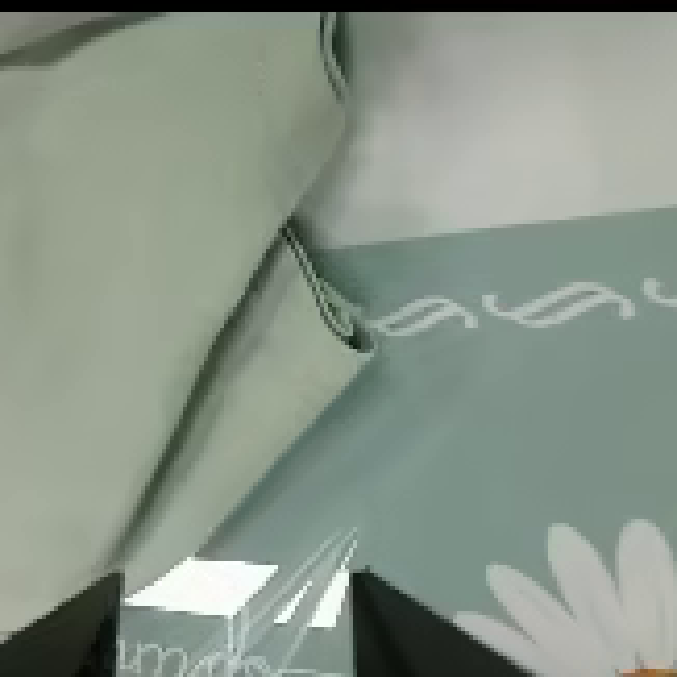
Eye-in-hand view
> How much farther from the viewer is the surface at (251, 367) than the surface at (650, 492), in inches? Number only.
1.5
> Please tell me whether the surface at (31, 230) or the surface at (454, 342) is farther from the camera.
surface at (31, 230)
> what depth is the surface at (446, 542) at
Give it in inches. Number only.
10.7
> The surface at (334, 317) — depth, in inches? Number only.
10.1
